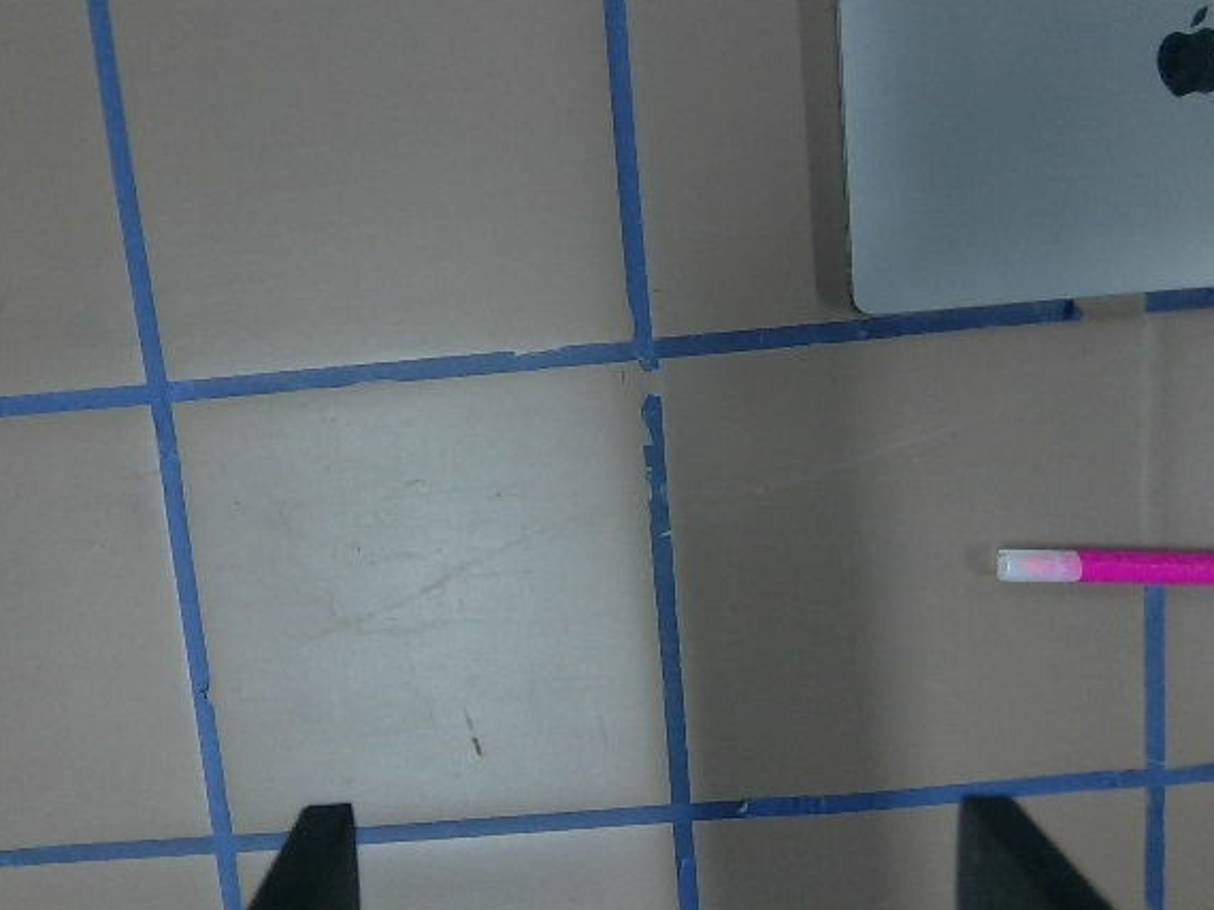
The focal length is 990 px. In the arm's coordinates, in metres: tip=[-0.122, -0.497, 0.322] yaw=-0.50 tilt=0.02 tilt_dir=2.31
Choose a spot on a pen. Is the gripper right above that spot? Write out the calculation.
Pen: at (1123, 570)
Where the gripper would land: (618, 510)
Gap right in the picture ≈ 0.245 m
Gap up in the picture ≈ -0.033 m
Picture right, in the arm's axes = (cos(yaw), sin(yaw)) = (cos(-0.50), sin(-0.50)) = (0.878, -0.479)
Picture up, in the arm's axes = (-sin(yaw), cos(yaw)) = (0.479, 0.878)
Move = gap right × picture right + gap up × picture up = 0.245 × (0.878, -0.479) + (-0.033) × (0.479, 0.878) = (0.199, -0.146) m
New position = tip + move = (-0.122, -0.497) + (0.199, -0.146) = (0.077, -0.643) m
Length of the move = √(0.199² + (-0.146)²) = 0.247 m
Lined up (within 0.02 m)? 0.247 ≥ 0.02, so no
